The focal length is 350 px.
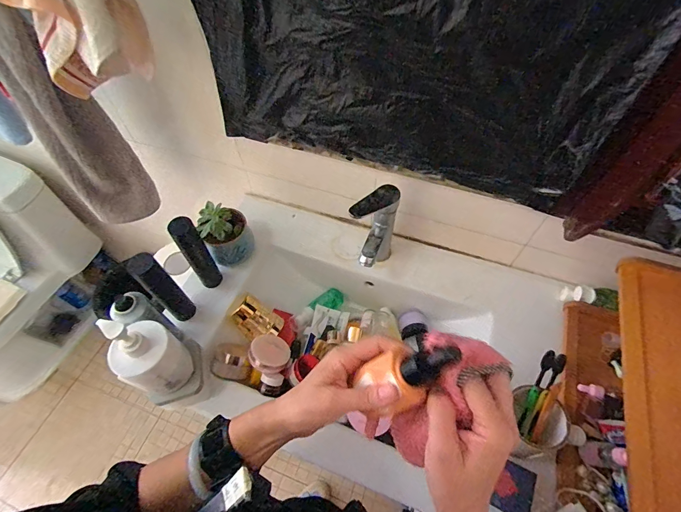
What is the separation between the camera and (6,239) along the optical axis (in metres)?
1.060

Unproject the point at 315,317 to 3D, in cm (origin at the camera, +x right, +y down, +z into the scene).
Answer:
(-5.2, 12.6, 71.8)

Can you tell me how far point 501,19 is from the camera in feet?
1.271

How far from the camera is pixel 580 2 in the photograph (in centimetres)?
35.3

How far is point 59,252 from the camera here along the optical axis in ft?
3.741

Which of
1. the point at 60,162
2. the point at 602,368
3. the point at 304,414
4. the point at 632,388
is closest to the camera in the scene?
the point at 304,414

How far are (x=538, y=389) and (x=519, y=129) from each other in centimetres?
36.7

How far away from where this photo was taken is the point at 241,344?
2.118ft

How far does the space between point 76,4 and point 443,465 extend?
0.591m

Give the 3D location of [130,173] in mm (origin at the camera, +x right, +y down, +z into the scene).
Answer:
(-407, -160, 676)

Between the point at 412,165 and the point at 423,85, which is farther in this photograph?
the point at 412,165

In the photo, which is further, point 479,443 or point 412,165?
point 412,165

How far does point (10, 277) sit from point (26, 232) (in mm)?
147

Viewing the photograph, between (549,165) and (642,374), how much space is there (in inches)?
11.44

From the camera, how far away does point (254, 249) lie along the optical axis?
73.7 cm

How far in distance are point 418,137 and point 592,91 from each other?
0.716 ft

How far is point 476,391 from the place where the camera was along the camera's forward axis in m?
0.279

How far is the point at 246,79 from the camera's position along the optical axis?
1.829 feet

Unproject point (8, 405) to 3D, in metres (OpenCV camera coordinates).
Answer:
(-1.120, 0.503, 1.177)

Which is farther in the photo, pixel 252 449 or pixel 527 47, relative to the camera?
pixel 527 47

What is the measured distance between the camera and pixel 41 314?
3.995 ft

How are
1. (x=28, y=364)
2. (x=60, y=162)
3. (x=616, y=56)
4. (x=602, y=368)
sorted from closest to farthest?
(x=616, y=56)
(x=602, y=368)
(x=60, y=162)
(x=28, y=364)

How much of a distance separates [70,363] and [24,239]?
475 millimetres
